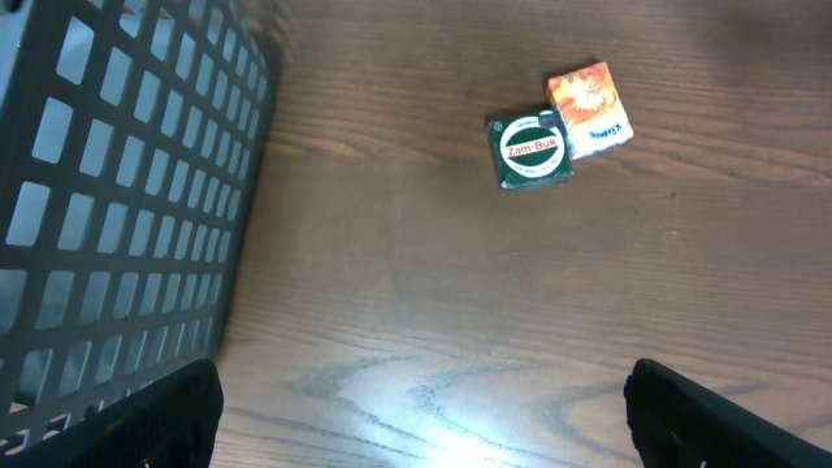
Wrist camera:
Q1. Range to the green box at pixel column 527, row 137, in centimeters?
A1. 37.3 cm.

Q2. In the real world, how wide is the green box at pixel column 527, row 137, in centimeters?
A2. 6.6 cm.

